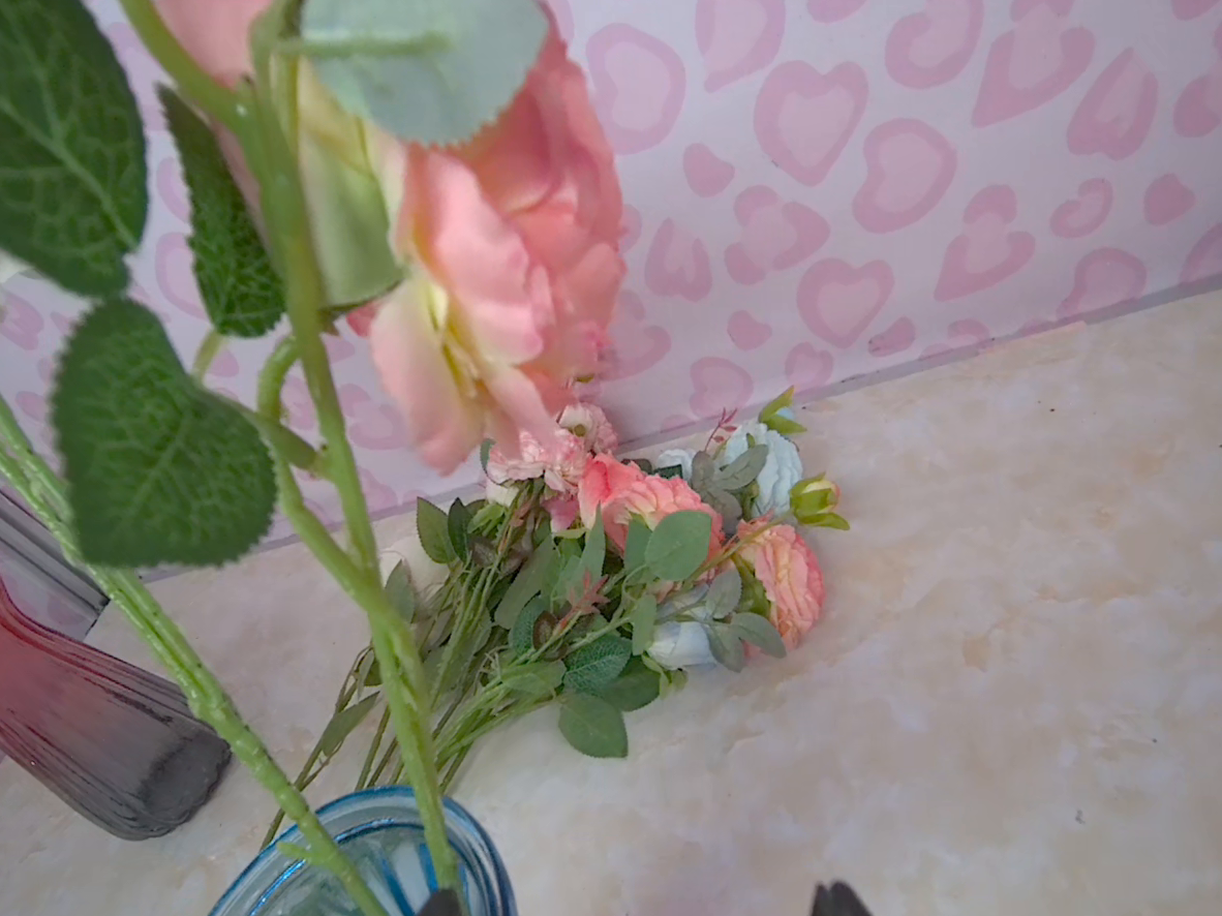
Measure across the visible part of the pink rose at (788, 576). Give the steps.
True size ~ 5.8 cm
Edges: (765, 530), (812, 625)
Apparent size = sqrt((812 - 765)**2 + (625 - 530)**2) = 106 px
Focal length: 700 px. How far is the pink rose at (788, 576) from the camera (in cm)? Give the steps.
Depth = focal length * true size / apparent size = 700 * 5.8 / 106 = 38.3 cm
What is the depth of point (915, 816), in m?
0.344
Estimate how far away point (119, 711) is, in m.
0.482
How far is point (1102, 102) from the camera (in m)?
0.449
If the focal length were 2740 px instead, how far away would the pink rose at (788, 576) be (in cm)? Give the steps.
Depth = focal length * true size / apparent size = 2740 * 5.8 / 106 = 149.9 cm
